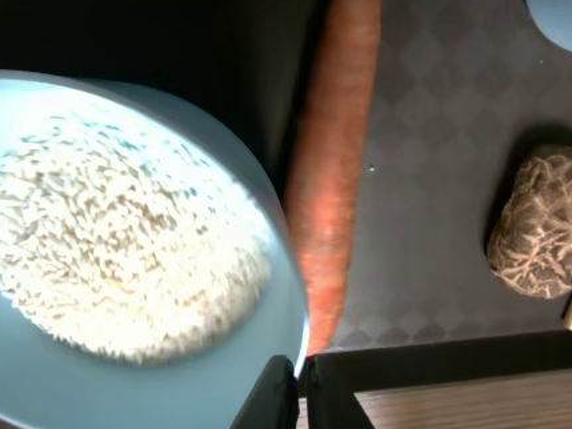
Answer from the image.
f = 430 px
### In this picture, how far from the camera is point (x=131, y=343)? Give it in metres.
0.152 m

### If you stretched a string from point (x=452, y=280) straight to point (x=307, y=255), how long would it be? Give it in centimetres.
7.7 cm

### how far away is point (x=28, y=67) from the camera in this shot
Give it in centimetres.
13.5 cm

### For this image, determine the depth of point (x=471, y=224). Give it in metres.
0.172 m

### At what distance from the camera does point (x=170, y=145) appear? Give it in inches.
4.8 in

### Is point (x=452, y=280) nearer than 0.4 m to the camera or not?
yep

